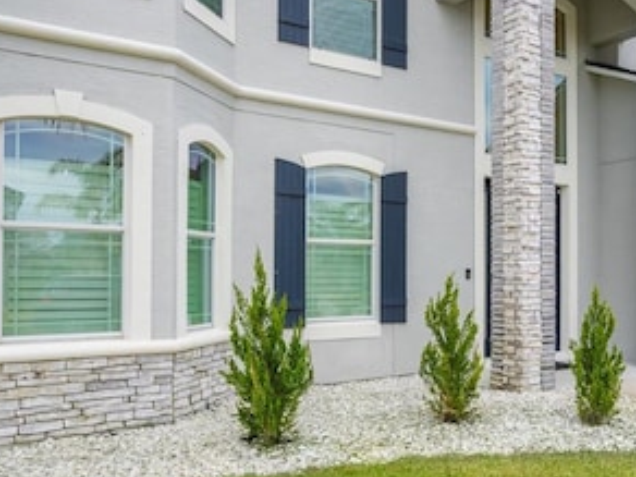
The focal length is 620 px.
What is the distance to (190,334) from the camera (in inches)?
308

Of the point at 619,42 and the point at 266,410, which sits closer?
the point at 266,410

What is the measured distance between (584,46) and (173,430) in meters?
10.0

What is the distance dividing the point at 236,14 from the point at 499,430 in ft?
21.6

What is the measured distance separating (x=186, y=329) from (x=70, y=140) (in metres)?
2.39

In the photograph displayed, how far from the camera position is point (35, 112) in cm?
697

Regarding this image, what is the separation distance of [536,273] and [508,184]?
1.37 metres

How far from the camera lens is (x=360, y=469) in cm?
531

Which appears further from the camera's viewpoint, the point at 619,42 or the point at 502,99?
the point at 619,42

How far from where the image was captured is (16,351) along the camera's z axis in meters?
6.60

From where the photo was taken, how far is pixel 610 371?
252 inches

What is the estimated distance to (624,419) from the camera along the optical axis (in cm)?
662

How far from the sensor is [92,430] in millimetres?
6808

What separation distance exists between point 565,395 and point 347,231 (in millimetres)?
4079

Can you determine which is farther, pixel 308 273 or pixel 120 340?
pixel 308 273

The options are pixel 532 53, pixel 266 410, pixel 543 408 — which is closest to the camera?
pixel 266 410

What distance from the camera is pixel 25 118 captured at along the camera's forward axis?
276 inches

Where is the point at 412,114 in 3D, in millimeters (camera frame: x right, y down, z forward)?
(1600, -1992, 10174)

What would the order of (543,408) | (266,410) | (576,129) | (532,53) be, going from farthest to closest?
(576,129)
(532,53)
(543,408)
(266,410)

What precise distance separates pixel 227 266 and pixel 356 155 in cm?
270

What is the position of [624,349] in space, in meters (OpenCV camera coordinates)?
(5.67, 2.04, 10.53)

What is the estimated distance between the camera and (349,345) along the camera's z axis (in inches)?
373

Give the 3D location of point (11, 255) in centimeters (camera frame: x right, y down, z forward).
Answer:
(-301, 22, 686)
